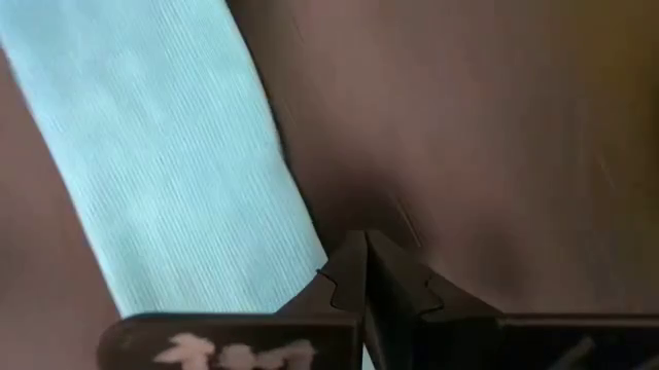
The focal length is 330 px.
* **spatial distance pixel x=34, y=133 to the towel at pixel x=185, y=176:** 6.7 centimeters
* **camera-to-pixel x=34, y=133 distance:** 13.2 centimeters
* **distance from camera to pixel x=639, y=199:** 11.8 centimeters
